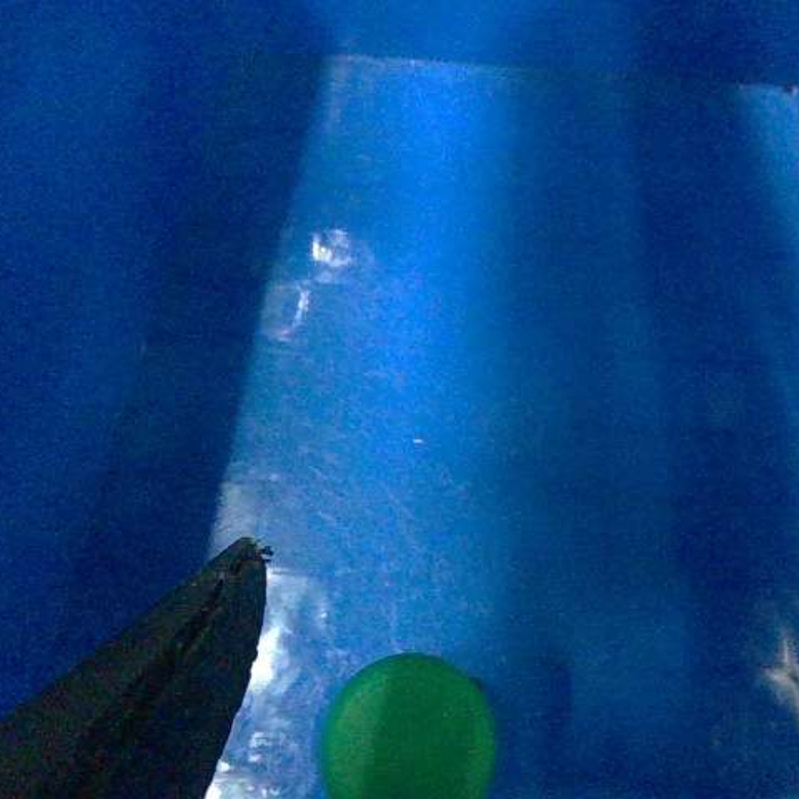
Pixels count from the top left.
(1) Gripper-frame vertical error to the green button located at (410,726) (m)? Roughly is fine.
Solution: 0.06m down
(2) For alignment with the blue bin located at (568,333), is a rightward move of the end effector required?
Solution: Yep
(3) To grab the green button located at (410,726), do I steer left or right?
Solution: Left
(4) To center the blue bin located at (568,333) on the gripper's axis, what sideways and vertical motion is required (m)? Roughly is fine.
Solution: 0.03m right / 0.05m down
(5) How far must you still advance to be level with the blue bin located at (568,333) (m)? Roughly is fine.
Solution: Approx. 0.20m
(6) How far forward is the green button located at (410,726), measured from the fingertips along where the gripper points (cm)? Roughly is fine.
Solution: Approx. 1cm
